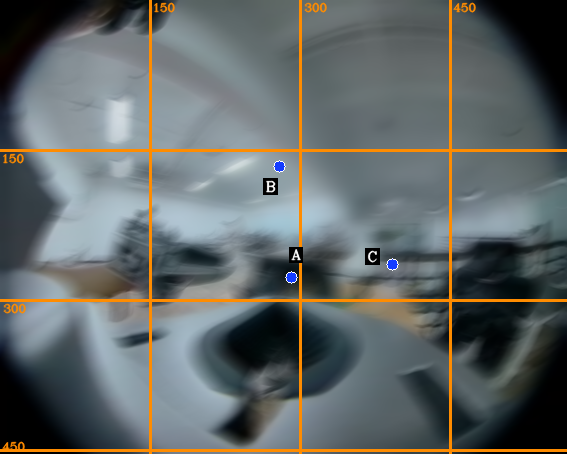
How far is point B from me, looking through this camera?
418 cm.
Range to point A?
40 cm.
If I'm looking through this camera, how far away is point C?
485 cm.
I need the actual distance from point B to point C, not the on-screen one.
622 cm.
